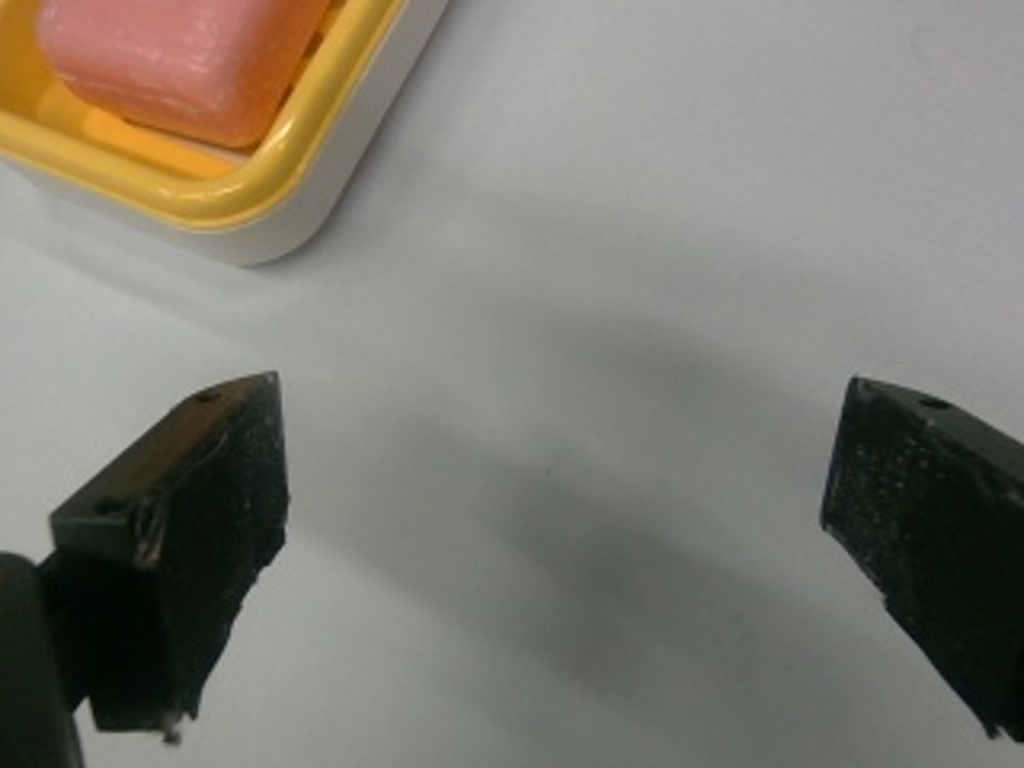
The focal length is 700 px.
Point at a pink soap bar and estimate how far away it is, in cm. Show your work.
Position in the image: (184, 65)
Opposite edges: (56, 73), (296, 73)
Span in the image = 296 - 56 = 240 px
Actual span ~ 5.7 cm
Distance = focal length * actual span / span in the image = 700 * 5.7 / 240 = 16.6 cm
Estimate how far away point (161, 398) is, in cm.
17.4
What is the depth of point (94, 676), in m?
0.066
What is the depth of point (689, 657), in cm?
14.8
